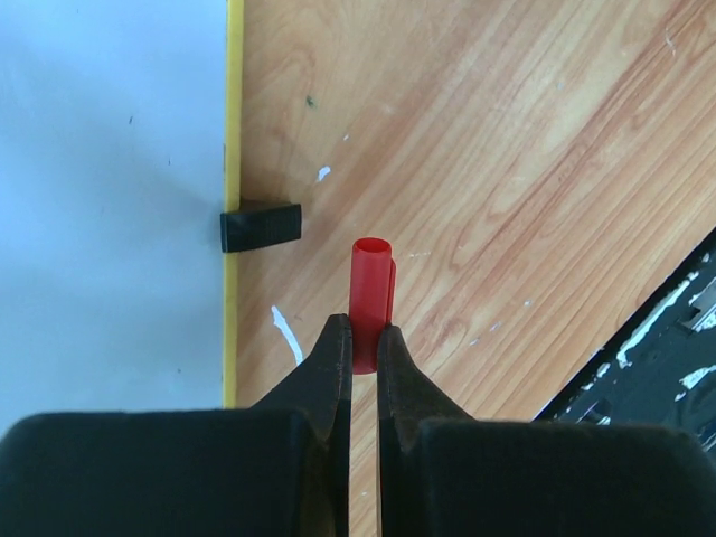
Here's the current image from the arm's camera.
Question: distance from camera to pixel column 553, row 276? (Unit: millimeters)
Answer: Close to 194 millimeters.

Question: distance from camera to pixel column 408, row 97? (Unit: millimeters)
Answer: Close to 175 millimeters.

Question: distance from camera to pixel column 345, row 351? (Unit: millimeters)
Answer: Close to 114 millimeters.

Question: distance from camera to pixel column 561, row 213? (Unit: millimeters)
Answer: Close to 186 millimeters.

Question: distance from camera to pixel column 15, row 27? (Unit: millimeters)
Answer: Close to 104 millimeters.

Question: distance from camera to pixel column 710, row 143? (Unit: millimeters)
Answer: Close to 177 millimeters.

